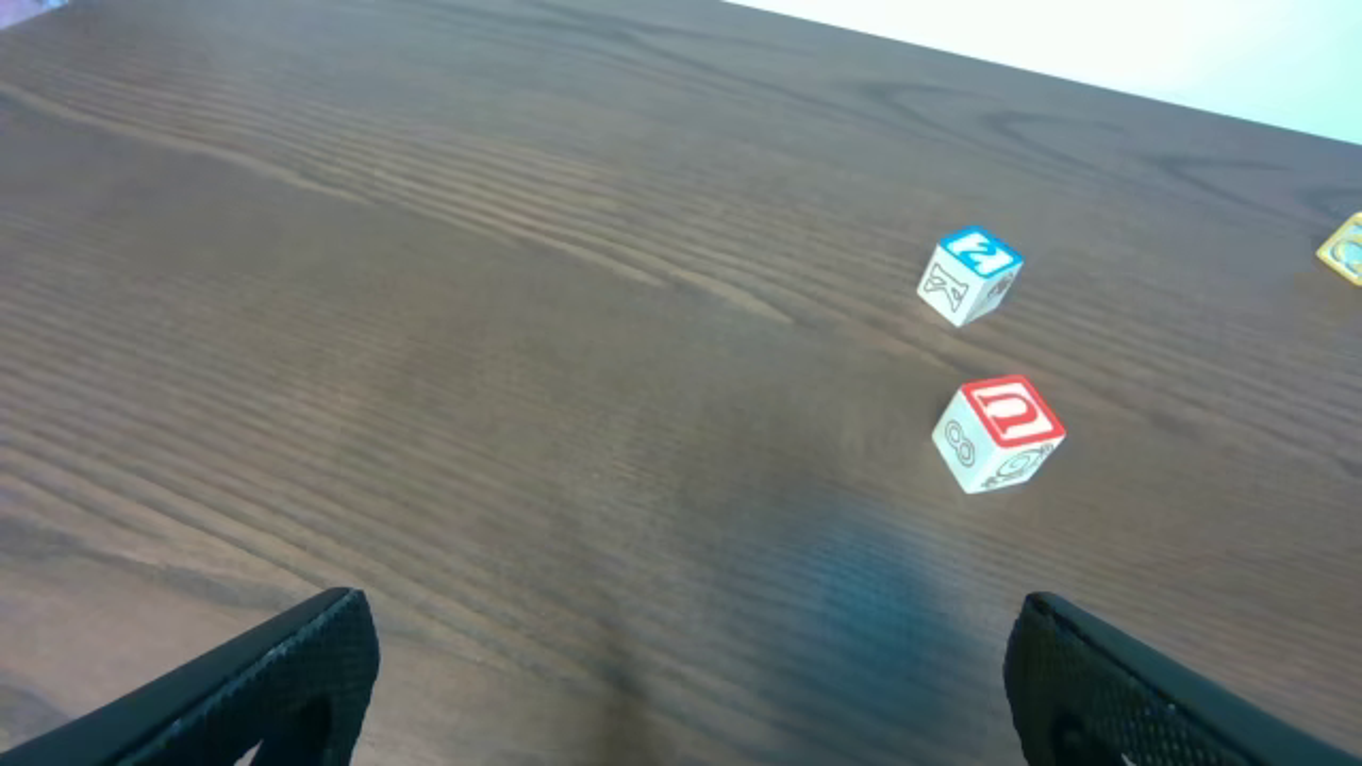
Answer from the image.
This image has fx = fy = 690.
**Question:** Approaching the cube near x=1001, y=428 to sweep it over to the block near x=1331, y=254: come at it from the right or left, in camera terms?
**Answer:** Left

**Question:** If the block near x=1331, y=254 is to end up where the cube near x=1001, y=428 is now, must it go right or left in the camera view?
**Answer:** Left

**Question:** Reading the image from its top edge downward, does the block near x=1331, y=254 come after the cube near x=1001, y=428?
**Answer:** No

